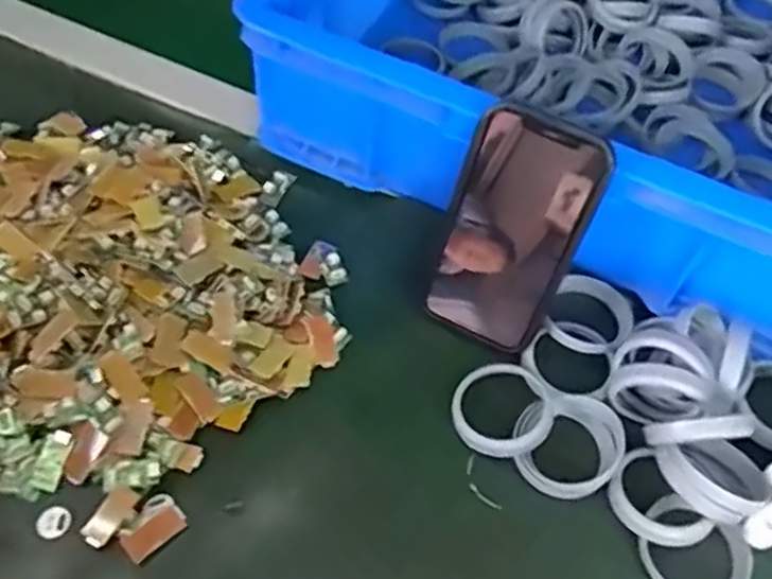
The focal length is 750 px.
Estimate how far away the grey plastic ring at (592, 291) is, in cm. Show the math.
Edges: (555, 292), (633, 325)
True span across the view ~ 5.4 cm
Span in pixels = sqrt((633 - 555)**2 + (325 - 292)**2) = 85 px
Distance = focal length * true span / span in pixels = 750 * 5.4 / 85 = 47.6 cm
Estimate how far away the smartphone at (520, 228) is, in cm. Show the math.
Edges: (556, 122), (463, 330)
True span across the view ~ 13.3 cm
Span in pixels = sqrt((556 - 463)**2 + (330 - 122)**2) = 228 px
Distance = focal length * true span / span in pixels = 750 * 13.3 / 228 = 43.8 cm
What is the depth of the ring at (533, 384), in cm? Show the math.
Edges: (450, 410), (554, 410)
True span across the view ~ 6.1 cm
Span in pixels = 554 - 450 = 104 px
Distance = focal length * true span / span in pixels = 750 * 6.1 / 104 = 44.0 cm
